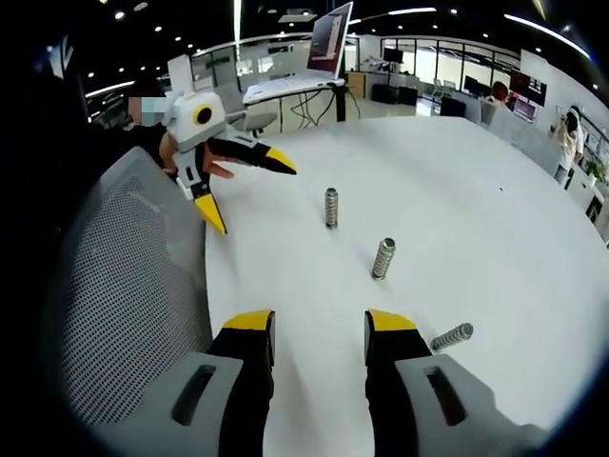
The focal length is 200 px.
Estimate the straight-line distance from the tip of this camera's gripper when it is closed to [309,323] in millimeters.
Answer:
67

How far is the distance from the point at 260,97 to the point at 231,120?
78.70 inches

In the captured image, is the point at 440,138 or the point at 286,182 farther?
the point at 440,138

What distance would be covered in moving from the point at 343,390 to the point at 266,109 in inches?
104.59

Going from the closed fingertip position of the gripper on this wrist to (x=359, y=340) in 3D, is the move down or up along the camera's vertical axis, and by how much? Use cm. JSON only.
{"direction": "down", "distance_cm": 4.6}

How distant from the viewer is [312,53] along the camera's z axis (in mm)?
537

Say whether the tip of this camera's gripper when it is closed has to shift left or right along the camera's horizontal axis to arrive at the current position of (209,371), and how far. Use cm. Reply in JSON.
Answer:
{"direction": "left", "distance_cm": 4.2}

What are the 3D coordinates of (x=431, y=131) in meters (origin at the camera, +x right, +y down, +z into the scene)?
(0.409, -0.323, 0.553)

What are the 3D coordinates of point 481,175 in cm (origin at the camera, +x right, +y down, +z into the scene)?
(41.5, -12.3, 35.4)

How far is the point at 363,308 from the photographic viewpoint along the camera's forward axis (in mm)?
188

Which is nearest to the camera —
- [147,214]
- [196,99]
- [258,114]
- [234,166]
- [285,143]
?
[196,99]

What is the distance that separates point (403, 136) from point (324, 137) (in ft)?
0.768

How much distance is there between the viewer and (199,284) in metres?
0.253

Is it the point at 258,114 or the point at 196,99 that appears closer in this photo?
the point at 196,99

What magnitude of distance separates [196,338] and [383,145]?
1.768ft

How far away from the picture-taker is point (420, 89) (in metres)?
3.939

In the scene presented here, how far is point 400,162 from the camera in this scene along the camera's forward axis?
0.392m

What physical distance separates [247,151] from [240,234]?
118 millimetres

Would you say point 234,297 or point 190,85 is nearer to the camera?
point 234,297

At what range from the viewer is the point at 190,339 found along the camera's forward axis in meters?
0.172

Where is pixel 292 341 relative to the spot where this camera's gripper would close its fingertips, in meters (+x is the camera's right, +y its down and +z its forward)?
(-0.023, 0.049, 0.045)

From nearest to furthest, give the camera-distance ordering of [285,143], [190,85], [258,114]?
1. [285,143]
2. [258,114]
3. [190,85]

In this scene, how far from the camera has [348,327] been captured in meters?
0.175

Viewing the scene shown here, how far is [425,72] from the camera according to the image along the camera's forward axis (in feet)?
11.655

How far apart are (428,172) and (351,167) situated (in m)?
0.165

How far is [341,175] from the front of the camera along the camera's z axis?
36.4 cm

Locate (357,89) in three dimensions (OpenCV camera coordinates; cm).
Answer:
(116.0, -352.1, 429.6)
